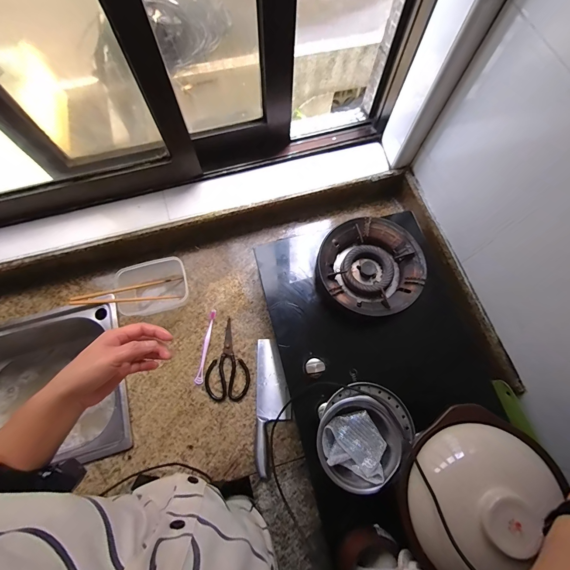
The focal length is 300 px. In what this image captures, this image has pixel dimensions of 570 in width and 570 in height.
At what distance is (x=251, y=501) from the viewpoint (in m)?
0.637

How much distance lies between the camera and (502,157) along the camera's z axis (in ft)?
2.877

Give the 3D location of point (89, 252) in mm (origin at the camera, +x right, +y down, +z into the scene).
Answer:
(-468, -77, 724)

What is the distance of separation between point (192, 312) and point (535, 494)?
27.46 inches

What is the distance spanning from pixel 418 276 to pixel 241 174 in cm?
50.2

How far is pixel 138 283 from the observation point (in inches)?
29.21

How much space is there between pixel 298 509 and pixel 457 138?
1073 millimetres

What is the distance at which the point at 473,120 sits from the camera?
87.7 centimetres

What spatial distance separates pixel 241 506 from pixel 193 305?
448 mm

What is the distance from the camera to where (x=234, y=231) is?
32.50 inches

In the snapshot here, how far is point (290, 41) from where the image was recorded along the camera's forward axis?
58.7 centimetres

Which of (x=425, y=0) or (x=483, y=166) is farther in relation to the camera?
(x=483, y=166)

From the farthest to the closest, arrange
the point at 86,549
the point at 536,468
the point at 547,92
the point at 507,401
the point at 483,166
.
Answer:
the point at 483,166 > the point at 547,92 > the point at 507,401 > the point at 536,468 > the point at 86,549

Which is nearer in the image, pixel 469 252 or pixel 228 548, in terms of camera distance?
pixel 228 548

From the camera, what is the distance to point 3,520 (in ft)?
0.805

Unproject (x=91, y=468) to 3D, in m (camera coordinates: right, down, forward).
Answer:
(-0.406, 0.386, 0.634)

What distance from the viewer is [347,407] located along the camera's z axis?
55.3cm

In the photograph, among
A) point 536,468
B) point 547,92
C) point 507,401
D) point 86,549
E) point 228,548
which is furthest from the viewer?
point 547,92

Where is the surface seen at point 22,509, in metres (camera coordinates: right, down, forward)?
(-0.221, 0.189, 0.255)

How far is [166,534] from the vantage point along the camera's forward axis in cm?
28.9

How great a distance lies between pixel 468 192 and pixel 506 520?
2.846 feet

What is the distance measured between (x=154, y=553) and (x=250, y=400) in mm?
430

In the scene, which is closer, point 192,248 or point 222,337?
point 222,337
